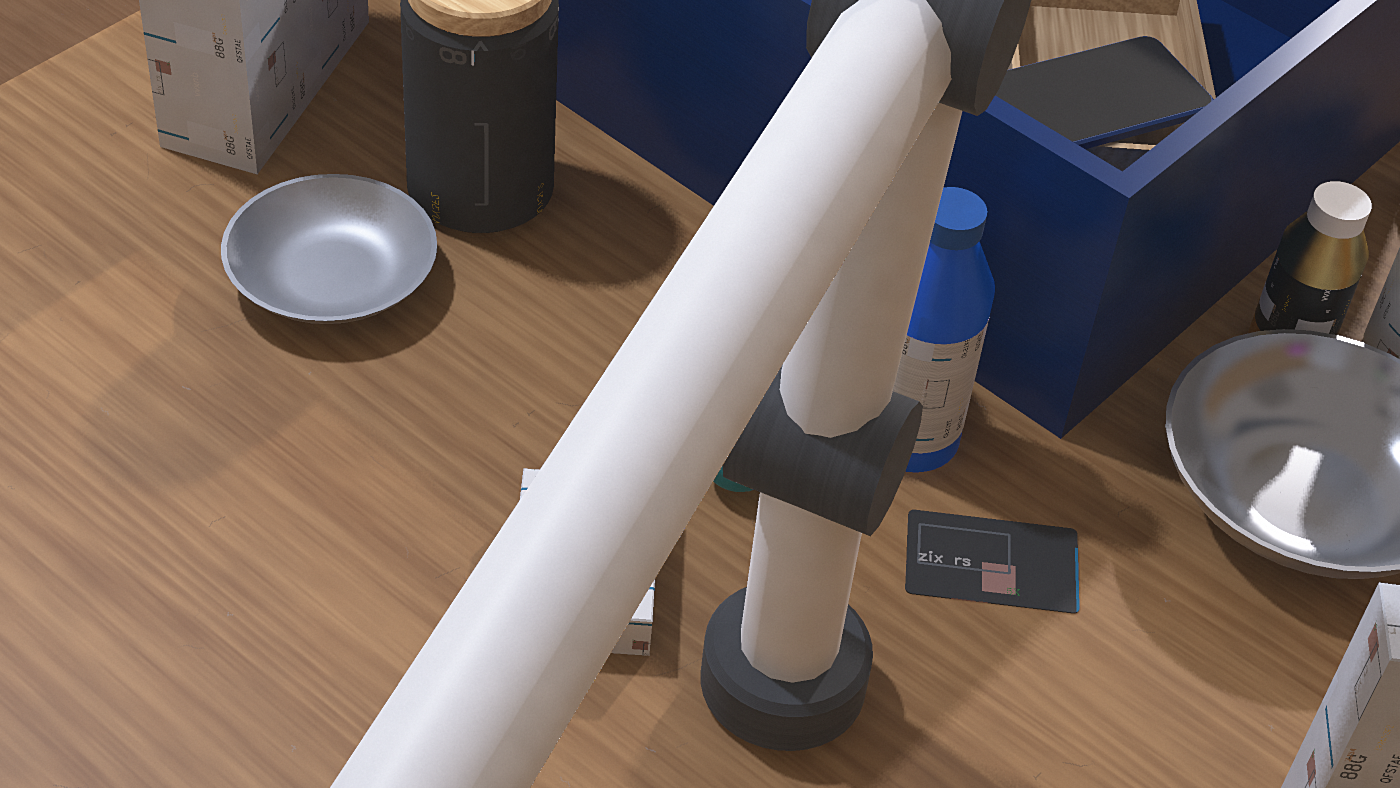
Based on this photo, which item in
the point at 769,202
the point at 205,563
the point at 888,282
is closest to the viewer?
the point at 769,202

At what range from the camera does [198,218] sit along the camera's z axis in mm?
1224

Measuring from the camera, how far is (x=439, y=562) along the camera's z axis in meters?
1.071

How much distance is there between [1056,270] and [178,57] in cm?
49.3

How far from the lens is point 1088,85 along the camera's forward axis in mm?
1274

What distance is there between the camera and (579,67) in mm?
1282

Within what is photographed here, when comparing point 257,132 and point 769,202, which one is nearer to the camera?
point 769,202

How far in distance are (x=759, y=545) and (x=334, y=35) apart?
20.26 inches

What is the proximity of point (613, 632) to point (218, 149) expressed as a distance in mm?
710

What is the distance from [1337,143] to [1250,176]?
118 millimetres

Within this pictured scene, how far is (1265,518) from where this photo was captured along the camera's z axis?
3.681 ft

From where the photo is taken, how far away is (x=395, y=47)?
1339 mm

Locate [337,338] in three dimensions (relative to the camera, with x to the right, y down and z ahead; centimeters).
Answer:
(-19.3, -3.0, 116.9)

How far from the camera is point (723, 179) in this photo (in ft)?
4.073

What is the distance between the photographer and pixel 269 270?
1.193m

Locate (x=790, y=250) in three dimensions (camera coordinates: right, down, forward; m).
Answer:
(0.028, -0.045, 0.685)

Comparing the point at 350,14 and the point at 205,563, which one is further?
the point at 350,14

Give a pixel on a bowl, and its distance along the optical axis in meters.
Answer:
[329, 248], 1.209 meters
